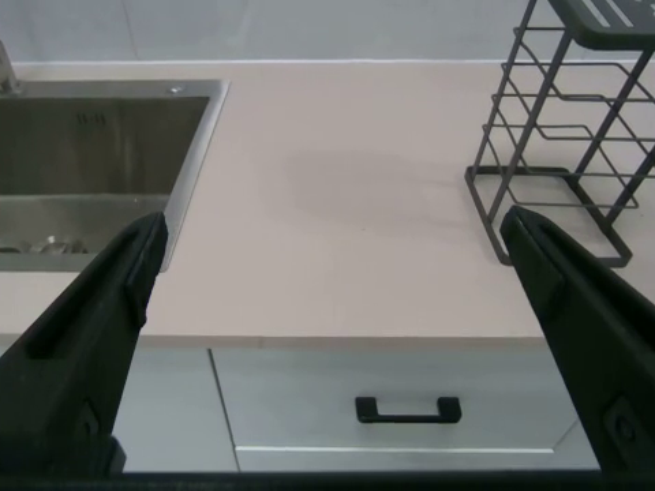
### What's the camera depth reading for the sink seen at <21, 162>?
694mm

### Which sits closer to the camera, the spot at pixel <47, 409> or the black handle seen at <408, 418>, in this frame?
The spot at pixel <47, 409>

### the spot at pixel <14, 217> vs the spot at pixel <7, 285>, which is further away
The spot at pixel <14, 217>

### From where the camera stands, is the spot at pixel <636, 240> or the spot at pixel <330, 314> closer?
The spot at pixel <330, 314>

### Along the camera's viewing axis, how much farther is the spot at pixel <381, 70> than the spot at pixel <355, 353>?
372mm

